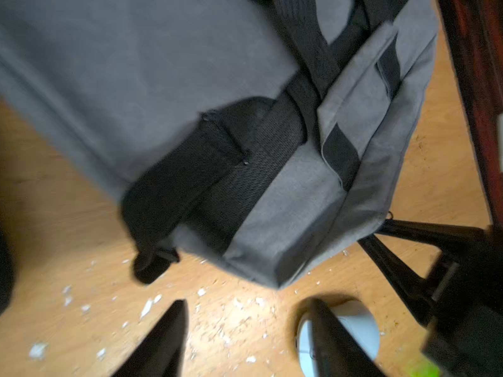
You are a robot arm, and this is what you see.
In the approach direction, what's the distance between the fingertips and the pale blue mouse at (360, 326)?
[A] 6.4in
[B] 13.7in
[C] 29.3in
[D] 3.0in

D

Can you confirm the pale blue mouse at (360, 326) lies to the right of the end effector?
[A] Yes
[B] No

A

